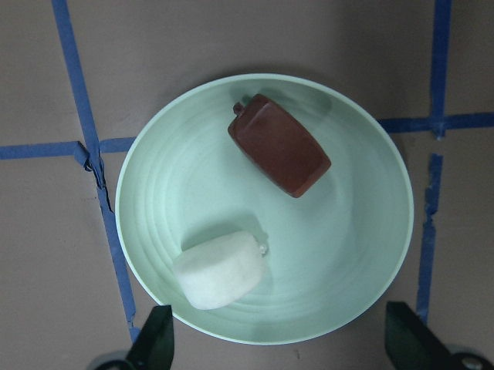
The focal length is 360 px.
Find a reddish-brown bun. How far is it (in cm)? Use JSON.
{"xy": [279, 155], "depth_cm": 20.8}
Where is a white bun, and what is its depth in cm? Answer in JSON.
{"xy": [221, 270], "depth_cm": 23.1}
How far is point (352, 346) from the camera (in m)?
0.304
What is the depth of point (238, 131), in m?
0.207
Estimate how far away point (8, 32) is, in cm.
23.1
